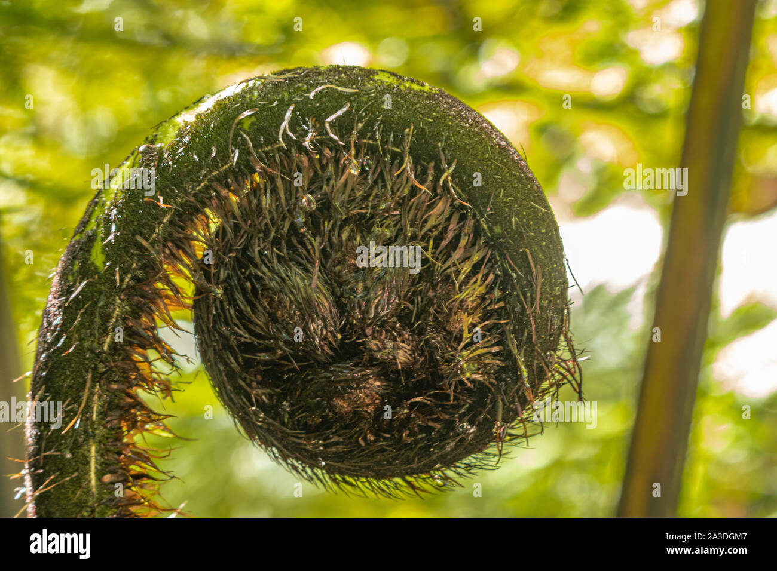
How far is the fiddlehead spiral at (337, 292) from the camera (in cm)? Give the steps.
Opposite edges: (31, 371), (581, 371)
Physical size: about 13.0 cm
Size in the image = 581 - 31 = 550 px
Focal length: about 1710 px
Distance = focal length * physical size / size in the image = 1710 * 13.0 / 550 = 40.4 cm
